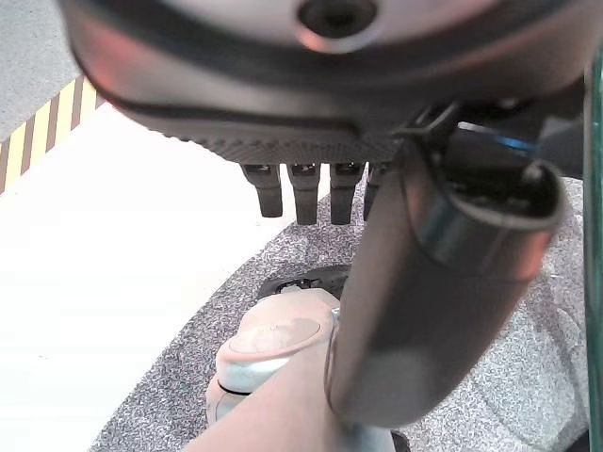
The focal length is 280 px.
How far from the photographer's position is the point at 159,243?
0.514 metres

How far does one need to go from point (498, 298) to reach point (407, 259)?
0.080ft

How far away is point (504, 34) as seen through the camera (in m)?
0.046

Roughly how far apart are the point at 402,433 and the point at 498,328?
531 mm

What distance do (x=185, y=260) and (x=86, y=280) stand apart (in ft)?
0.569

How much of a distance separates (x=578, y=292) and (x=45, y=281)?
3.203ft

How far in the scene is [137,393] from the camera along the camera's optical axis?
483mm

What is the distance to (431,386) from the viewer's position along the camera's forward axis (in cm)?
9.4

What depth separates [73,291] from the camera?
496 millimetres

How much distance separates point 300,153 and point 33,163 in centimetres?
69.3

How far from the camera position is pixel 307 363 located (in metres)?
0.161

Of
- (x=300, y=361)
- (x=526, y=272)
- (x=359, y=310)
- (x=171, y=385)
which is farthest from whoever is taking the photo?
(x=171, y=385)

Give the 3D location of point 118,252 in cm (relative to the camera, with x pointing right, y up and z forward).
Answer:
(-35.5, -2.7, 50.8)

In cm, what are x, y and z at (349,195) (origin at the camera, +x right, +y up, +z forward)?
(1.8, 2.3, 15.6)

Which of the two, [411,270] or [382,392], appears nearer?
[411,270]

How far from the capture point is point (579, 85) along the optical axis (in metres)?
0.155

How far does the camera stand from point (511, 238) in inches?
2.42

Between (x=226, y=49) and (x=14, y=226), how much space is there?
70.3cm

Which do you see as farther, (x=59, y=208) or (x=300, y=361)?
(x=59, y=208)

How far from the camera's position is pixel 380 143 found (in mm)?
68

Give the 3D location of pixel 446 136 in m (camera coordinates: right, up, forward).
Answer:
(0.028, 0.022, 0.061)

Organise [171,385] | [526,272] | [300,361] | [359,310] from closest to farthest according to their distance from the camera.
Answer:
1. [526,272]
2. [359,310]
3. [300,361]
4. [171,385]
